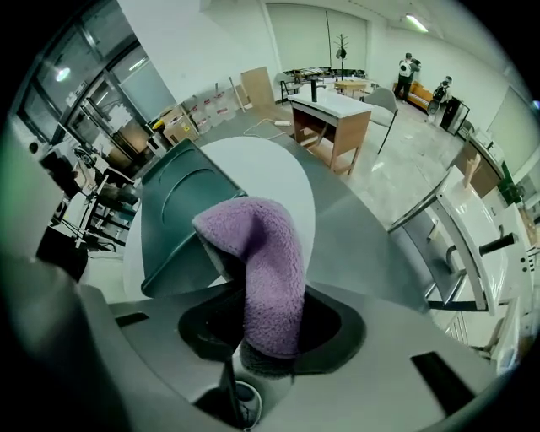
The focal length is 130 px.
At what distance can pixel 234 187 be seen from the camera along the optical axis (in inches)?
4.67

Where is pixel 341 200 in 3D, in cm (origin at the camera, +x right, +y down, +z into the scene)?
(50.7, -12.8, 87.6)

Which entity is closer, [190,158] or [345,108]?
[190,158]

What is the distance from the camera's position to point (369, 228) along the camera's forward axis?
74.6cm

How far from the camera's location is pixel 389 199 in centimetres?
107.2

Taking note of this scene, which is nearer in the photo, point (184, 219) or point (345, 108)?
point (184, 219)

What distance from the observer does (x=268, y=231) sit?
0.268 ft

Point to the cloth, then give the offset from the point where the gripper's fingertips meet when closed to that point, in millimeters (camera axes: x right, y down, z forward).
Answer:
(265, 254), offset (2, -29, -26)

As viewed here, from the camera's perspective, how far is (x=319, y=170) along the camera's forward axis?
1036mm

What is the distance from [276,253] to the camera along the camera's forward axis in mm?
79

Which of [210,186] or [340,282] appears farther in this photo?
[340,282]

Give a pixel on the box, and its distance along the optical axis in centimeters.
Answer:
[181,219], 11.7 centimeters

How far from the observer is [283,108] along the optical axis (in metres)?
2.262

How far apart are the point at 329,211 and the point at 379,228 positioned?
1.226 ft

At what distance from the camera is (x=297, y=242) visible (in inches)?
3.26

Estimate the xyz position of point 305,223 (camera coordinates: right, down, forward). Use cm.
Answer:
(4.2, 0.7, 15.9)

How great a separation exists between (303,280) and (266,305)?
0.091ft

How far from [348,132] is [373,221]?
2.199 feet

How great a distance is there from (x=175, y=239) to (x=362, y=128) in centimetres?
127.5
